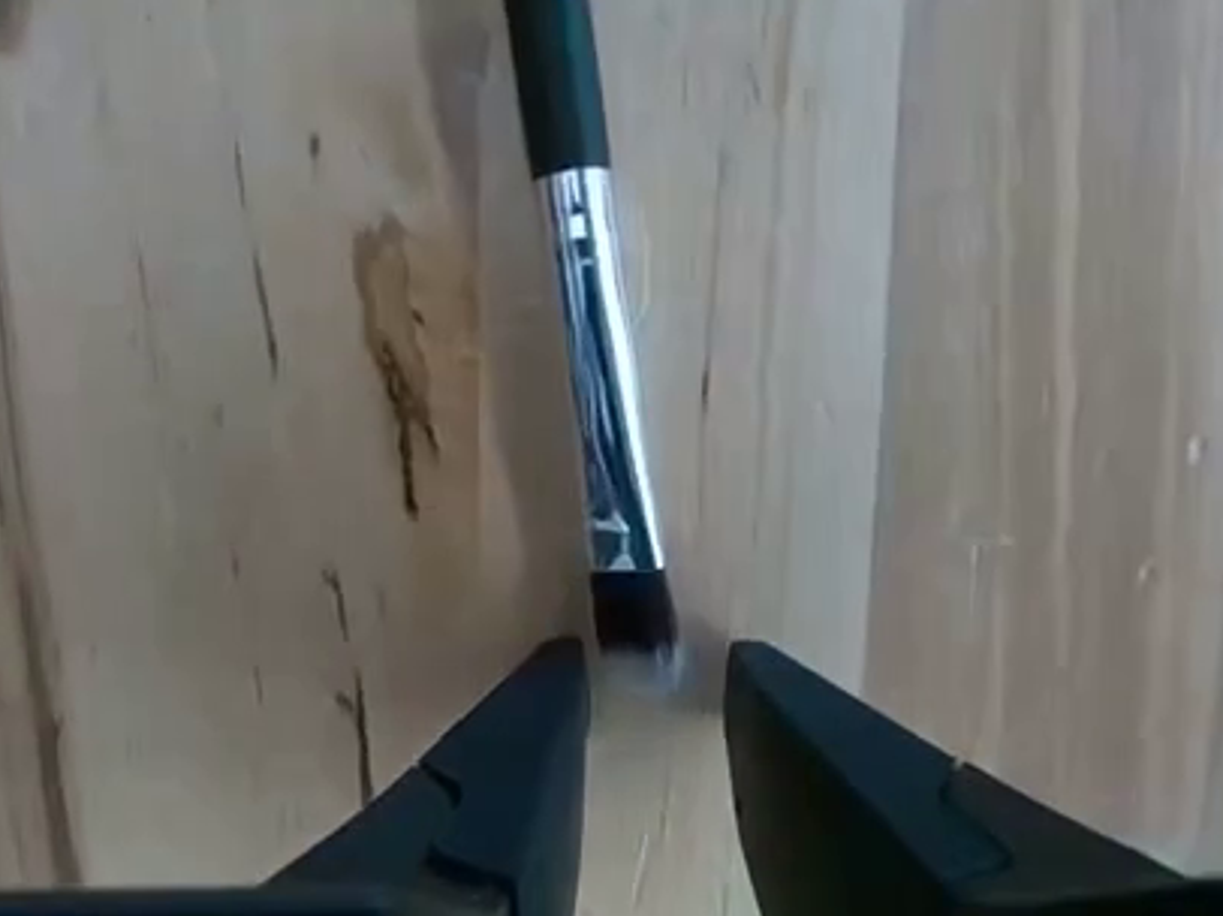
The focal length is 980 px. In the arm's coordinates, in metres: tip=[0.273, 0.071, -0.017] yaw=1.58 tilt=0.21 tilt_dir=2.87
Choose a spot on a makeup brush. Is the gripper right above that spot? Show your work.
Makeup brush: pixel (597, 360)
Spot straight below the gripper: (671, 674)
Error right in the picture ≈ -0.009 m
Error up in the picture ≈ 0.035 m
Picture right, in the arm's axes = (cos(yaw), sin(yaw)) = (cos(1.58), sin(1.58)) = (-0.009, 1.000)
Picture up, in the arm's axes = (-sin(yaw), cos(yaw)) = (-1.000, -0.009)
Move = error right × picture right + error up × picture up = -0.009 × (-0.009, 1.000) + 0.035 × (-1.000, -0.009) = (-0.035, -0.009) m
New position = tip + move = (0.273, 0.071) + (-0.035, -0.009) = (0.238, 0.062) m
Length of the move = √((-0.035)² + (-0.009)²) = 0.036 m
Lined up (within 0.02 m)? 0.036 ≥ 0.02, so no
